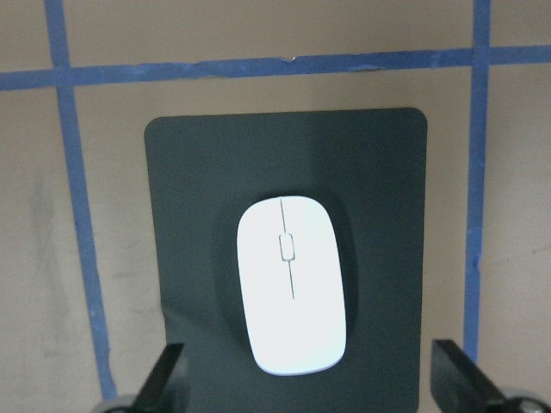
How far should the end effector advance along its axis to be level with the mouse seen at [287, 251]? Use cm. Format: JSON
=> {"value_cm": 6.8}
